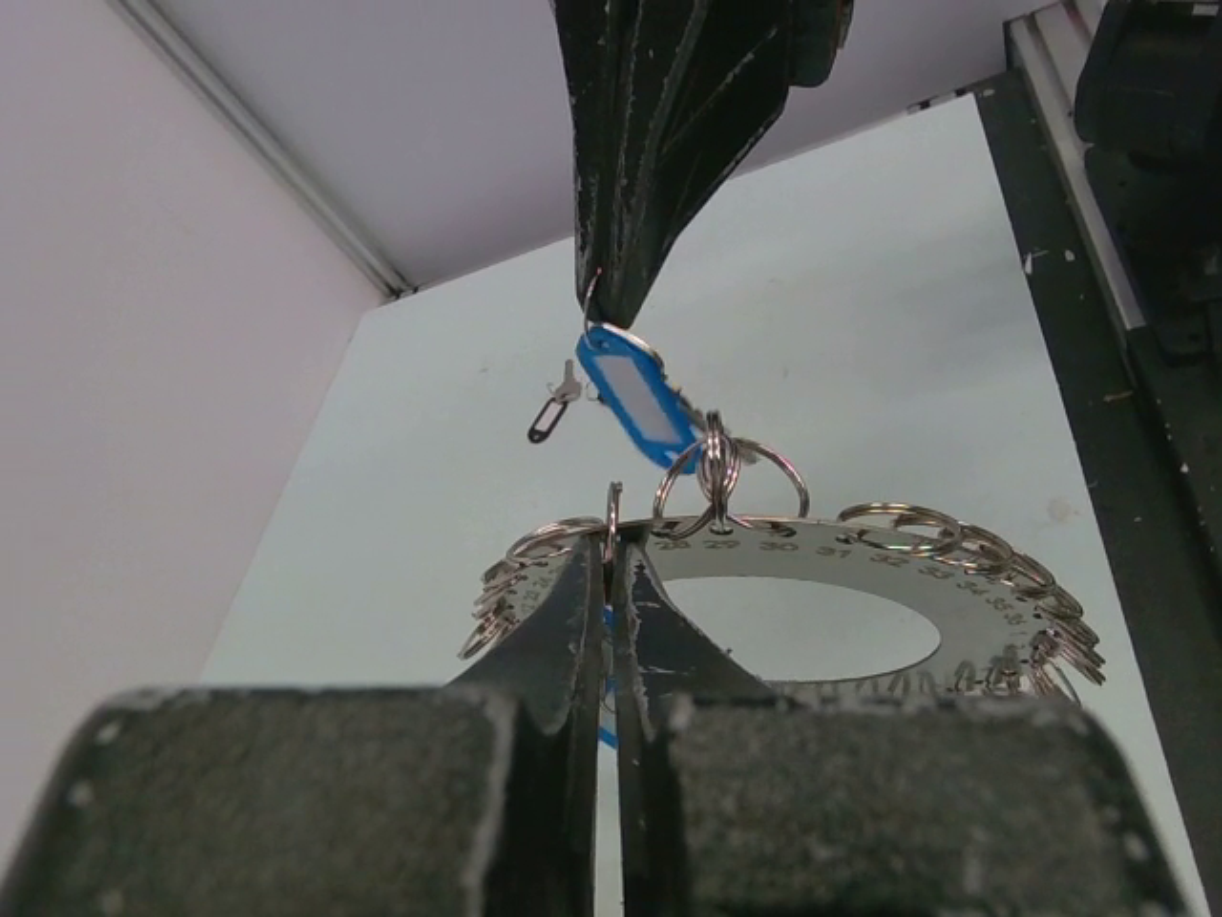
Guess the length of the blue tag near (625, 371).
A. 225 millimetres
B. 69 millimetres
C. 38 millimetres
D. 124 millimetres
C.
